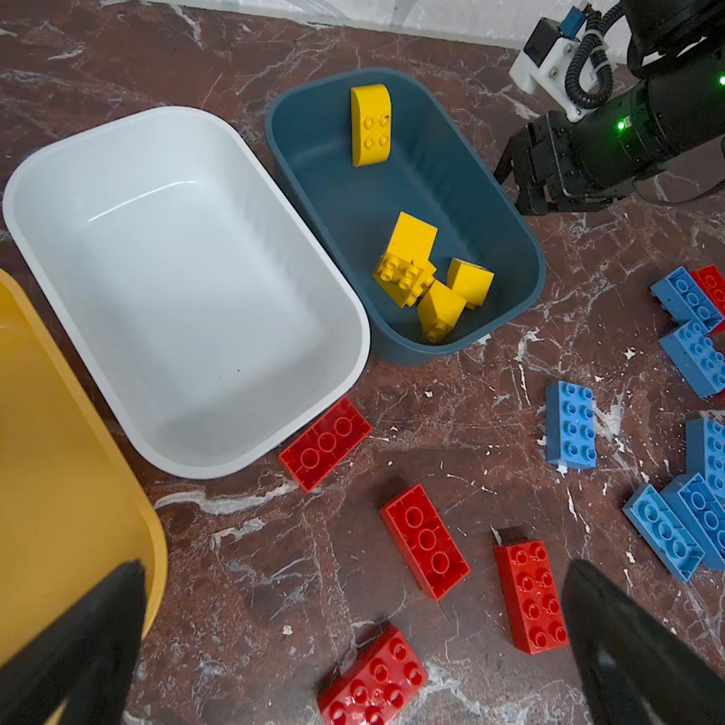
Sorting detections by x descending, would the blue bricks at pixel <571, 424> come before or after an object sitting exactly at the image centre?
before
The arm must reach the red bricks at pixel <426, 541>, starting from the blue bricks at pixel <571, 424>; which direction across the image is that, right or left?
left
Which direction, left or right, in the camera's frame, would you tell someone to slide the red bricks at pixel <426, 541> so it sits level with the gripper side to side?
left
